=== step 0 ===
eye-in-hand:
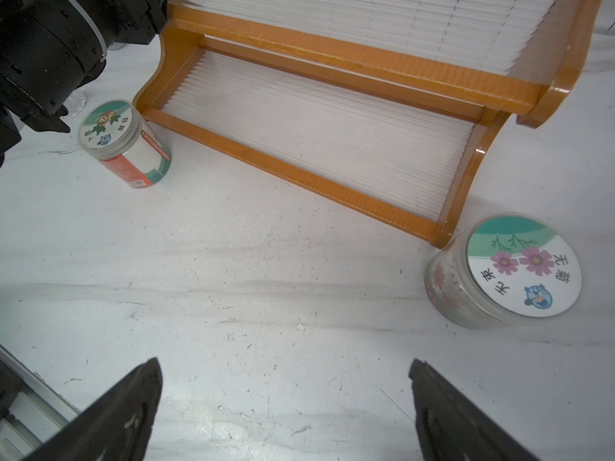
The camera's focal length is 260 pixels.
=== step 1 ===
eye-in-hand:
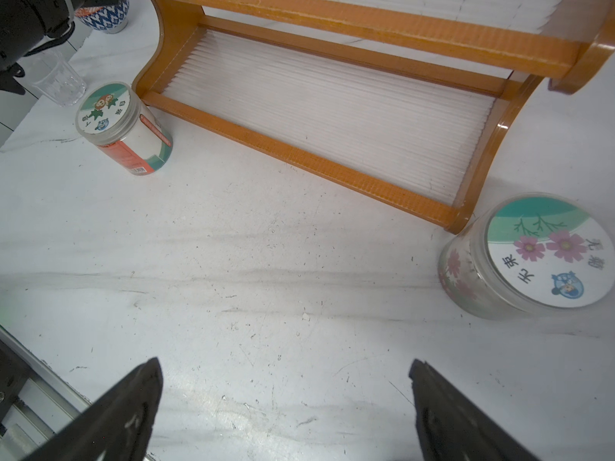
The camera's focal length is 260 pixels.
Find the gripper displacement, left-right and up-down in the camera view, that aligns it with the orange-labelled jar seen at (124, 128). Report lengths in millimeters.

Left: 202mm, up: 51mm

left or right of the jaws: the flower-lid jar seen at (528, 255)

Right

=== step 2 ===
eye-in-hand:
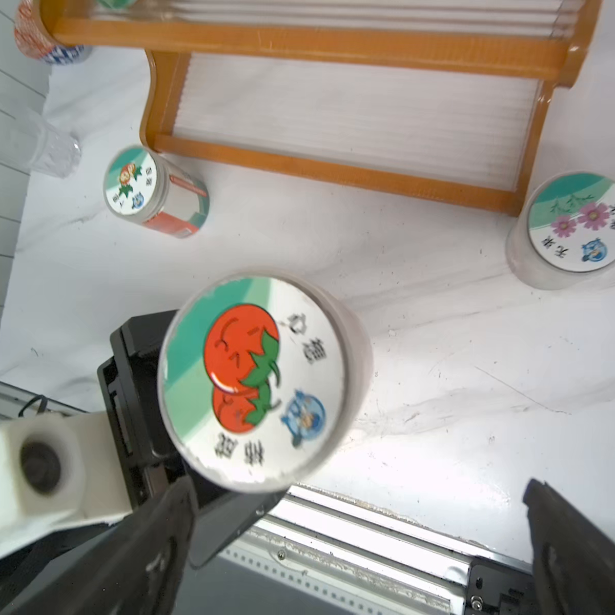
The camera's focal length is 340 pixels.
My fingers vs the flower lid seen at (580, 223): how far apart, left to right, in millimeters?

Right: 177mm

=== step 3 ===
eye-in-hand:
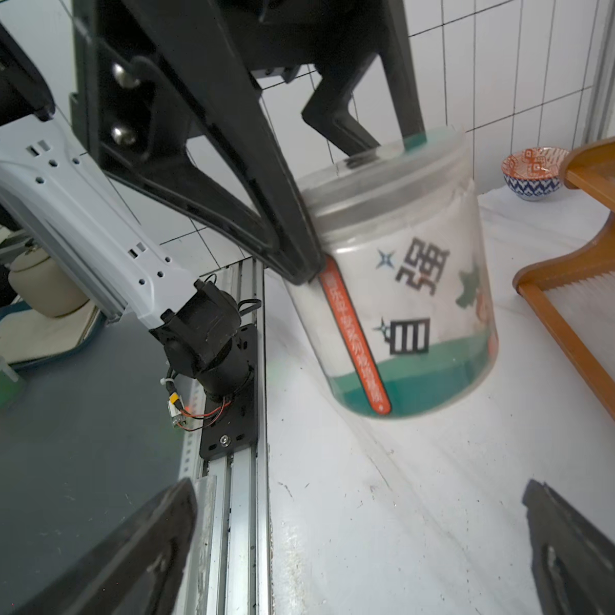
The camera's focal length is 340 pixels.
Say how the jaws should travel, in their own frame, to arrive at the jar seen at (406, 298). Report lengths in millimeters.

Right: 13mm, up: 46mm, forward: 27mm

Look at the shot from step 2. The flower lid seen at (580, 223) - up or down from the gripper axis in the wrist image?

Up

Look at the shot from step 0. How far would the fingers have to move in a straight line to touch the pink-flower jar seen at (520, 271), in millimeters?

209mm

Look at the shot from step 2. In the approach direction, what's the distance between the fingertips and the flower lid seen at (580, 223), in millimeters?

214mm

